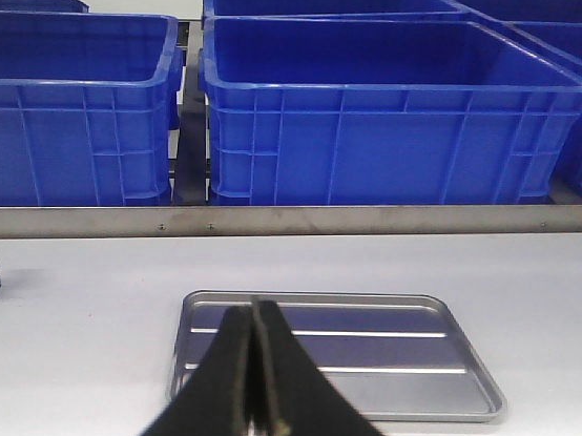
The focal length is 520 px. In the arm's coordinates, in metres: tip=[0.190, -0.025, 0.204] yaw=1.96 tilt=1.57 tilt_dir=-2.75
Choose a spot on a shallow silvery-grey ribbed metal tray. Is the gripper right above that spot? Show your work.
Shallow silvery-grey ribbed metal tray: pixel (436, 324)
Where the gripper would land: below the image
Offset right in the image: about 0.167 m
Offset up in the image: about 0.290 m
Image right, in the arm's axes = (cos(yaw), sin(yaw)) = (cos(1.96), sin(1.96)) = (-0.379, 0.925)
Image up, in the arm's axes = (-sin(yaw), cos(yaw)) = (-0.925, -0.379)
Move = offset right * image right + offset up * image up = 0.167 * (-0.379, 0.925) + 0.290 * (-0.925, -0.379) = (-0.332, 0.045) m
Target = tip + move = (0.190, -0.025) + (-0.332, 0.045) = (-0.142, 0.020) m
Distance to move = sqrt((-0.332)^2 + 0.045^2) = 0.335 m
Lined up (within 0.02 m)? 0.335 >= 0.02, so no
